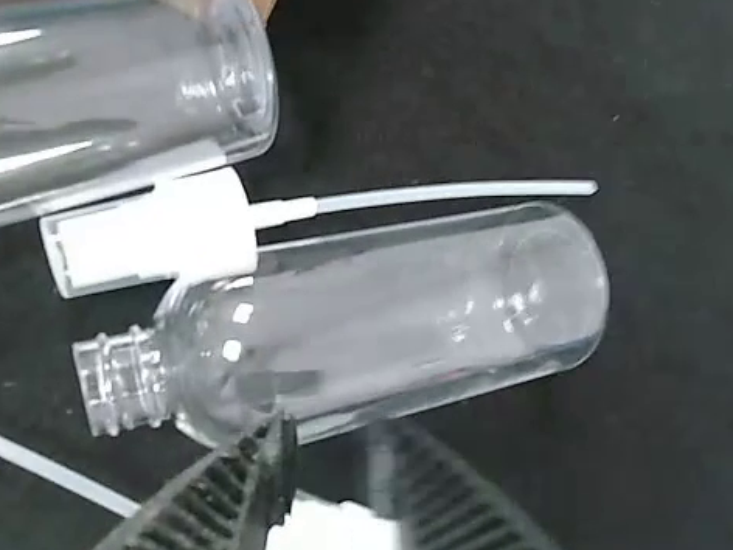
Q: Please report the distance between the lens and the bottle at pixel column 357, row 328. In cm, please.
A: About 13.8 centimeters.
Q: How long is the bottle at pixel column 357, row 328 at its longest point? In cm, please.
A: About 11.1 centimeters.
Q: Tell me how wide the bottle at pixel column 357, row 328 is. In cm, please.
A: About 3.9 centimeters.
